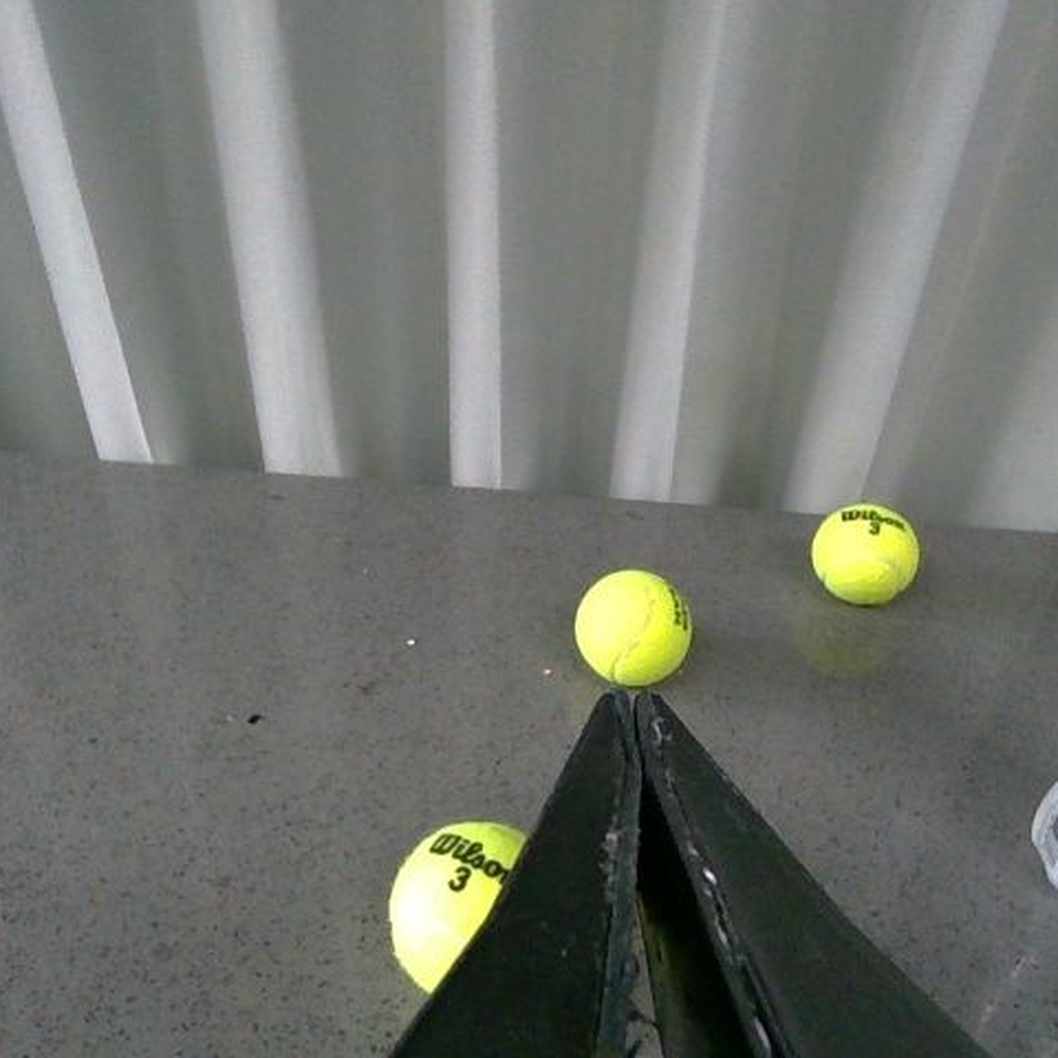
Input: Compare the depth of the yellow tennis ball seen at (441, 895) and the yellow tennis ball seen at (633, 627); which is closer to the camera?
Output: yellow tennis ball seen at (441, 895)
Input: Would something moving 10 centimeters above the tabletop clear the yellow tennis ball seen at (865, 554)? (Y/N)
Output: Y
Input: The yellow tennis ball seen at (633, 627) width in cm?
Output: 7
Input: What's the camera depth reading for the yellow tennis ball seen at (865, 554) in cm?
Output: 57
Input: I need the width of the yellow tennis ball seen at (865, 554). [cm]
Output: 7
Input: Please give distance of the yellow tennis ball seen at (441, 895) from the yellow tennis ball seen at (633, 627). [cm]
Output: 20
